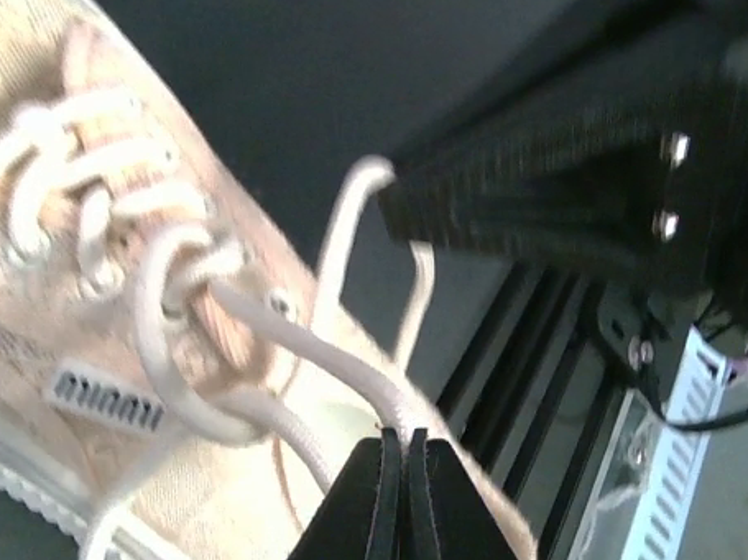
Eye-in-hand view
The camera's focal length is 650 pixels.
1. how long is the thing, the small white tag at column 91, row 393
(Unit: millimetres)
23 millimetres
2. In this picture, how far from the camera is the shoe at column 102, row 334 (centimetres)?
13.1 centimetres
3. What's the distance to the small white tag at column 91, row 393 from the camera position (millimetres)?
127 millimetres
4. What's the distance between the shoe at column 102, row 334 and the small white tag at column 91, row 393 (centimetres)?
1.2 centimetres
